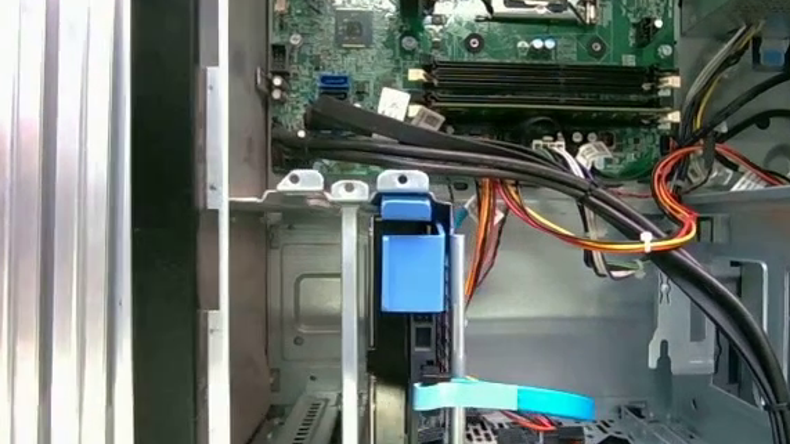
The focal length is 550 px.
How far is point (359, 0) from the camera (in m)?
0.324
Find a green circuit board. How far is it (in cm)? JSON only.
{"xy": [331, 7], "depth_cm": 32.3}
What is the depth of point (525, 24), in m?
0.331
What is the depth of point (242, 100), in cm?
26.5
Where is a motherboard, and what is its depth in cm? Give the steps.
Location: (515, 13)
Opposite edges: (271, 32), (675, 32)
Size in the image = 675 − 271 = 404 px
Actual size ≈ 24.7 cm
Distance from the camera = focal length × actual size / size in the image = 550 × 24.7 / 404 = 33.6 cm
